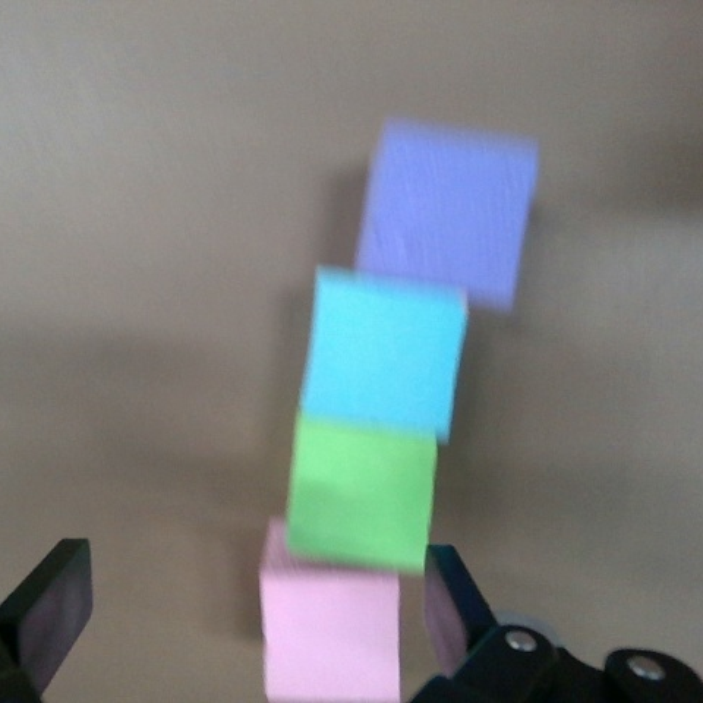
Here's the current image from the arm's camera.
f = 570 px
How far ahead of your fingertips is the pink block, counting only the way the gripper faces?
Answer: 6.0cm
How far do I need to slide sideways to line up with the pink block?
Answer: 2.6cm to the right
In the picture from the camera on the wrist, what's the up/down difference between the pink block and the gripper's direction line?
Answer: 5.6cm down
